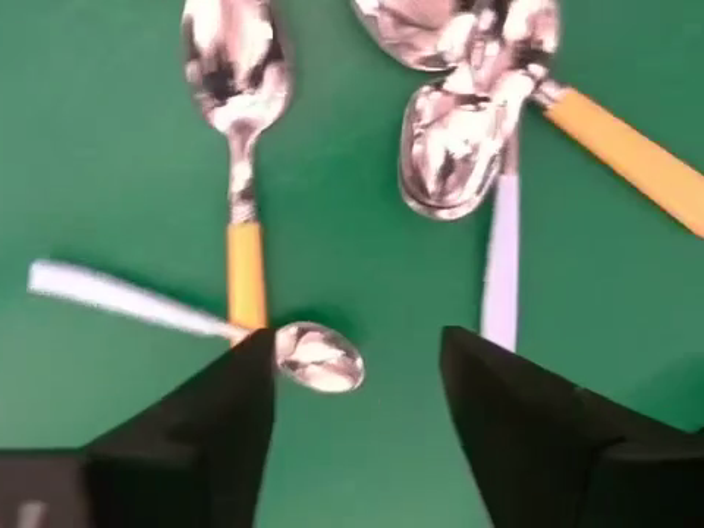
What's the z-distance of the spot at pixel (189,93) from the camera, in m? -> approx. 0.189 m
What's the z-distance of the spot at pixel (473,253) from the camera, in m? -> approx. 0.214 m
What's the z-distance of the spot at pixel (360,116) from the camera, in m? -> approx. 0.195 m
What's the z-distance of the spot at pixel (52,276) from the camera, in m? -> approx. 0.203 m
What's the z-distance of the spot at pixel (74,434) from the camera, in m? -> approx. 0.235 m
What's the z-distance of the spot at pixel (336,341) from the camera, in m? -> approx. 0.210 m
